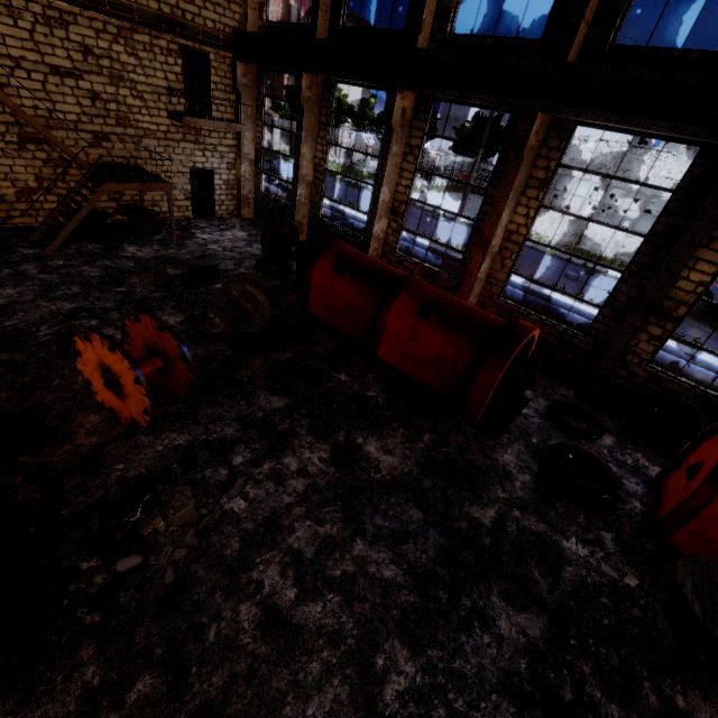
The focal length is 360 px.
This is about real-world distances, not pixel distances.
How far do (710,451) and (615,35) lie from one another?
951 centimetres

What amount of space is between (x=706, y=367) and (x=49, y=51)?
2425cm

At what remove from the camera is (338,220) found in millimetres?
19797

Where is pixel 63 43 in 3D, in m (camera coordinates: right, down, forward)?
(-9.68, -10.34, 11.75)

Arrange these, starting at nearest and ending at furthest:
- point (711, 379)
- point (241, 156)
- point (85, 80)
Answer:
point (711, 379) < point (85, 80) < point (241, 156)

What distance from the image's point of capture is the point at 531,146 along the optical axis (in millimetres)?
9594

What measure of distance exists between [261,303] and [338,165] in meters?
42.5

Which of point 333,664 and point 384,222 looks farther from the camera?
point 384,222

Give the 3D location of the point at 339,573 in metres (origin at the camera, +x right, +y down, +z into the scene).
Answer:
(-0.29, 3.17, 5.30)

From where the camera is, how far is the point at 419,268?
1377 cm

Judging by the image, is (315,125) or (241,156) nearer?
(315,125)

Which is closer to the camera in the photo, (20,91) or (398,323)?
(398,323)

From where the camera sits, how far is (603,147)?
27.1 m

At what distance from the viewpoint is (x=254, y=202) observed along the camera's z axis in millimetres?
19141

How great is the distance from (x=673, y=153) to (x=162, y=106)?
1247 inches

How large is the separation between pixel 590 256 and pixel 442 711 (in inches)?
1281

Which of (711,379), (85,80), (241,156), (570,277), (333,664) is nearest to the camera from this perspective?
(333,664)

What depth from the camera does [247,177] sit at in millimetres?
18203

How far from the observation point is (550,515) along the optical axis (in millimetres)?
6926

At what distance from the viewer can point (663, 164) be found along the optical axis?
83.0 feet

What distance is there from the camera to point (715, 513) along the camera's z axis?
20.1ft

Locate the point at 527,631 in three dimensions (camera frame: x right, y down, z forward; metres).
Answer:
(2.45, 3.95, 5.22)

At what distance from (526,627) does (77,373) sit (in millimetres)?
9545
